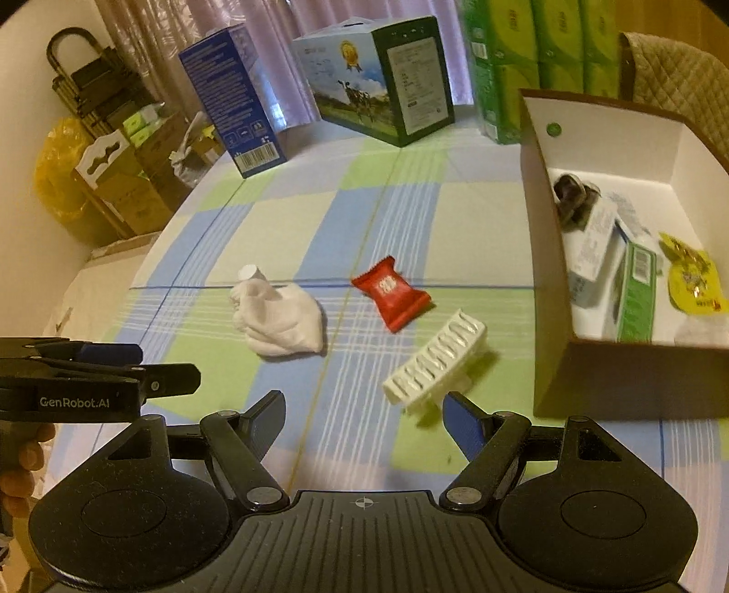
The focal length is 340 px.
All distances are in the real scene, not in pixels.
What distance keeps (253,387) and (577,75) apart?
0.604 m

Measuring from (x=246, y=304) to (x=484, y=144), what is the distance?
41.5cm

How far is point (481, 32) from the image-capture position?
31.3 centimetres

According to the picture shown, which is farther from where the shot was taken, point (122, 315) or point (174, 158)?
point (174, 158)

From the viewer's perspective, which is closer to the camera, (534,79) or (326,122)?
(534,79)

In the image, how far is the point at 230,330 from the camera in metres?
0.369

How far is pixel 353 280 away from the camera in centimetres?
33.9

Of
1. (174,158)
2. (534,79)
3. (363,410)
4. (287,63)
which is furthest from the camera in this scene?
(287,63)

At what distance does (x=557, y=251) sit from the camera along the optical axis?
178mm

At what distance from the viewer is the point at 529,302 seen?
0.291m

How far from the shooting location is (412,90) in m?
0.433

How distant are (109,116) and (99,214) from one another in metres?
0.615

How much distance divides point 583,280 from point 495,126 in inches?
12.30

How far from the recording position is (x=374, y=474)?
240 mm

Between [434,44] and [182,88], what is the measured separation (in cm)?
164.9

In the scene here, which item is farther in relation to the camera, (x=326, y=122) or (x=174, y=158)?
(x=174, y=158)

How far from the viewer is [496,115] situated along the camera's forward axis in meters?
0.408

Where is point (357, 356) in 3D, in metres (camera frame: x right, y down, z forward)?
(-0.005, 0.037, 0.306)

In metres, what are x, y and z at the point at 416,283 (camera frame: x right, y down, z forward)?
(0.053, -0.032, 0.337)

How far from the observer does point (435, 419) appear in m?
0.254

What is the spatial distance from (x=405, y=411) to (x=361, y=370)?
0.057 meters

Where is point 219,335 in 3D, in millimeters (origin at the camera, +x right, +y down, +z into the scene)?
(-166, 22, 369)

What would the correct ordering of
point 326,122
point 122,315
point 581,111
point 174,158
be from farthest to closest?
point 174,158 → point 326,122 → point 122,315 → point 581,111
